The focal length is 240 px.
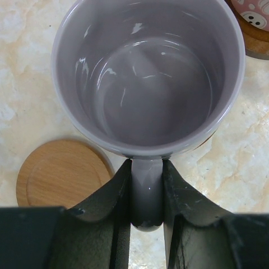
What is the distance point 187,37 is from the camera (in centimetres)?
14.8

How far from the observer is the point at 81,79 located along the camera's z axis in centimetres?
14.4

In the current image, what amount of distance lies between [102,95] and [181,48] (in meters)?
0.06

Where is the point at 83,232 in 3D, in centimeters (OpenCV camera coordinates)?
(-0.9, 1.8, 4.5)

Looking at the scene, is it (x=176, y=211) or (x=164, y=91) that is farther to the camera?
(x=164, y=91)

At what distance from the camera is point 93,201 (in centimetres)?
8.5

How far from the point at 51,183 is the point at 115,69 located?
0.398ft

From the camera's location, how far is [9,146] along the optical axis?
23.1 cm

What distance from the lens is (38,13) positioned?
0.749 feet

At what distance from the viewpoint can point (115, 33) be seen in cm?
14.8

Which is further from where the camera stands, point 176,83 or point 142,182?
point 176,83

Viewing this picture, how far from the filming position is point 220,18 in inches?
4.70

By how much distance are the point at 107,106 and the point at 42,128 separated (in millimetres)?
94

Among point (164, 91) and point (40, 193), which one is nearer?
point (164, 91)

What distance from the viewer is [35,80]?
22.8cm

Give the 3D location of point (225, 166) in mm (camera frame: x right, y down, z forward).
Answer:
(78, 27, 205)

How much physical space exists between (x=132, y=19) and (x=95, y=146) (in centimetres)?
11.6

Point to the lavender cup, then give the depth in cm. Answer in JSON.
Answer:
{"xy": [147, 72], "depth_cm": 16.1}
